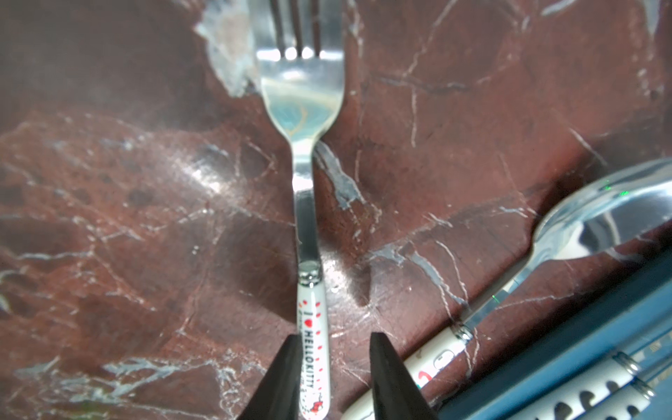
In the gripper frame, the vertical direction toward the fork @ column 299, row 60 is up.
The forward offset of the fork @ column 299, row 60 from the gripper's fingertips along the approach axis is 0.4 inches.
